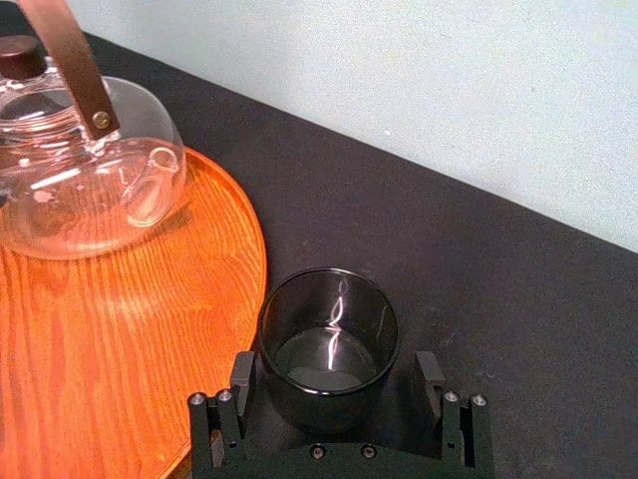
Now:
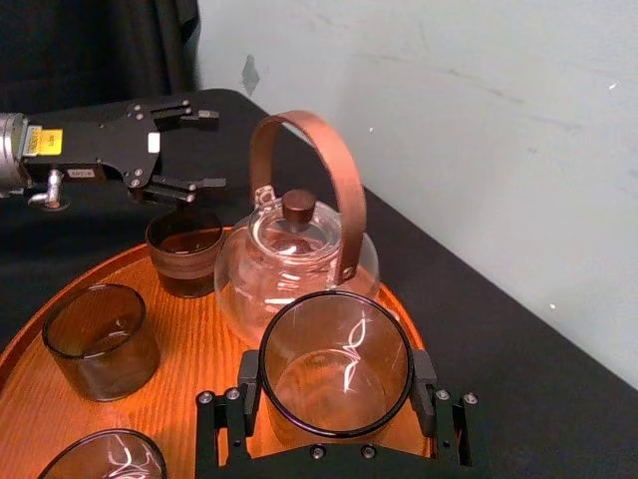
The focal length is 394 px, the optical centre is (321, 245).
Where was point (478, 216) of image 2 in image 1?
[292, 60]
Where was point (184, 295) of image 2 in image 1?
out of view
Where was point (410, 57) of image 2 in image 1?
out of view
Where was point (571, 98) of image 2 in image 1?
out of view
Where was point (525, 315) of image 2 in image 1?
[363, 154]
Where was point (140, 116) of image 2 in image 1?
out of view
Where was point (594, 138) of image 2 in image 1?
out of view
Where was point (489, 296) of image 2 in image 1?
[325, 146]
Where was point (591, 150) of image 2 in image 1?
out of view
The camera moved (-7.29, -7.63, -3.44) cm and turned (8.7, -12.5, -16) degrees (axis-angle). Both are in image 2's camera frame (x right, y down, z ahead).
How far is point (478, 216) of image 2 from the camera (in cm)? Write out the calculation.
Match in image 1: (292, 60)
Lens distortion: small
With the camera's turn undone = (292, 60) rotated by (-8.7, 12.5, 16) degrees = (419, 136)
Parallax in y = 136 − 216 = -80 px
Pixels from centre = 136 − 245 = -109 px
Depth = (focal length × move down − pixels from centre × move ahead) ÷ parallax = (394 × (-7.63) − (-109) × (-3.44)) ÷ (-80) = (-3006.22 − 374.96) ÷ (-80) = -3381.18 ÷ (-80) = 42.3 cm
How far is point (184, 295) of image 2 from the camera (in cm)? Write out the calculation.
Match in image 1: out of view, so can't triangulate
Depth ≈ 37.0 cm
